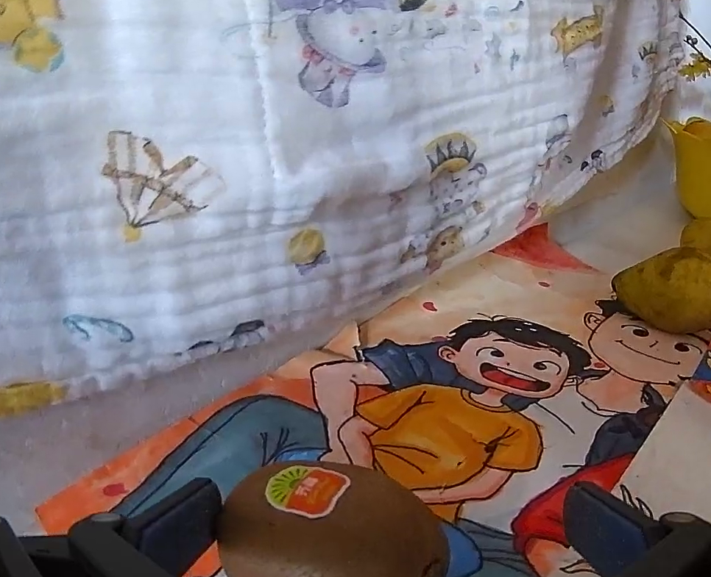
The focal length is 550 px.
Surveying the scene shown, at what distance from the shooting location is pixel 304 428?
0.22 m

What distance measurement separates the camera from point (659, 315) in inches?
11.03

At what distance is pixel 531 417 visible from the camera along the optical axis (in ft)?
0.73

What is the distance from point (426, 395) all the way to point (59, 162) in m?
0.18

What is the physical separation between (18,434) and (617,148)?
0.43m

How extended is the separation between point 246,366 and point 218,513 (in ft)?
0.36

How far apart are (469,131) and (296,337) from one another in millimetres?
123

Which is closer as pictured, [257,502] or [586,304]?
[257,502]

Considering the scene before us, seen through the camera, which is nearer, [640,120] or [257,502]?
[257,502]

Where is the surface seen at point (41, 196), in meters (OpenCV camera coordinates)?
(-0.087, -0.028, 0.132)

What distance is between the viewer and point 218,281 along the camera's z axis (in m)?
0.18

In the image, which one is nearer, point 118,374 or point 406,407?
point 118,374

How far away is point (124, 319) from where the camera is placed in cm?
16.0

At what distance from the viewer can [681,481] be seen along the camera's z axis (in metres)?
0.17

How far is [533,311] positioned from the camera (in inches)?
12.44

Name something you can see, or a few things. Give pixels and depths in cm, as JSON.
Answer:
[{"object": "brown kiwi", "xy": [333, 547], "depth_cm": 11.8}, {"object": "cartoon poster", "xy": [464, 403], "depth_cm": 23.3}]

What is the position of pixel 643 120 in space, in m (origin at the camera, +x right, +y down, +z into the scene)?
(0.255, -0.160, 0.428)

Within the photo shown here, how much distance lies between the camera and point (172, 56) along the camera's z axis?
0.14 meters
